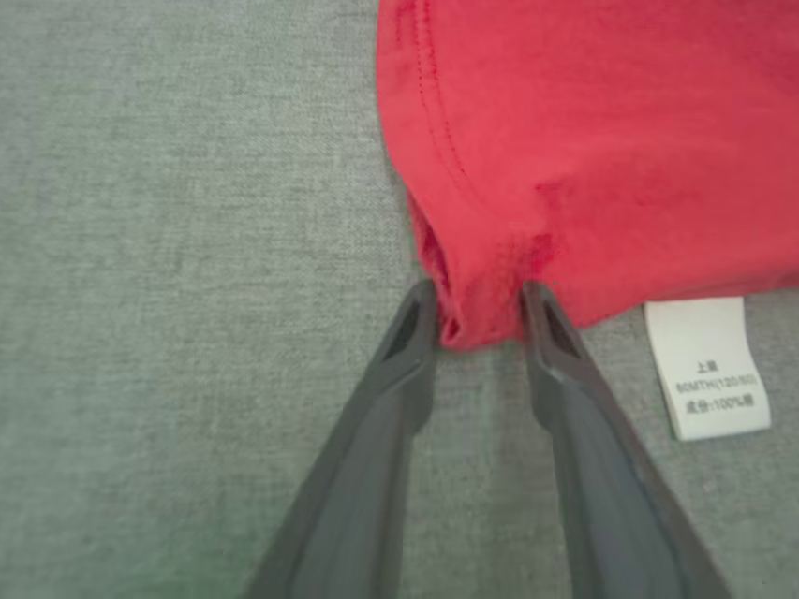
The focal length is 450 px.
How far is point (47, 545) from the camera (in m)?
0.07
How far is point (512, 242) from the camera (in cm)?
10.8
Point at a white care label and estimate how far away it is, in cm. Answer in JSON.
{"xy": [718, 405], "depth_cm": 10.4}
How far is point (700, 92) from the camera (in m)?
0.15
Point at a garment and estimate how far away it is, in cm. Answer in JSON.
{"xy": [710, 110], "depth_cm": 14.8}
